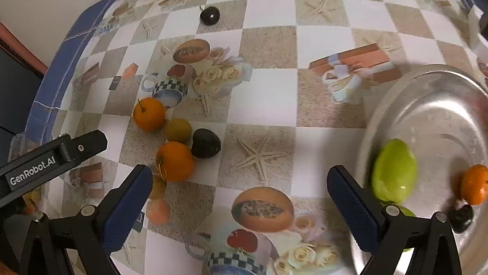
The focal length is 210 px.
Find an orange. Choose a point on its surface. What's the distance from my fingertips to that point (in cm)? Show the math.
Where the fingertips would meet: at (240, 164), depth ≈ 12.9 cm
Orange: at (148, 113), depth ≈ 19.9 cm
Forward = object depth - fingertip depth = 19.9 - 12.9 = 7.0 cm
Right of the fingertips ≈ -9.4 cm
Down from the fingertips ≈ -3.0 cm
Total distance = √(forward² + right² + down²) = √(7.0² + (-9.4)² + (-3.0)²) = 12.1 cm
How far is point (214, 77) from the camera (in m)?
0.23
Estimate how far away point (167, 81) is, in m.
0.24
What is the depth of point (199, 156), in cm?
17.9
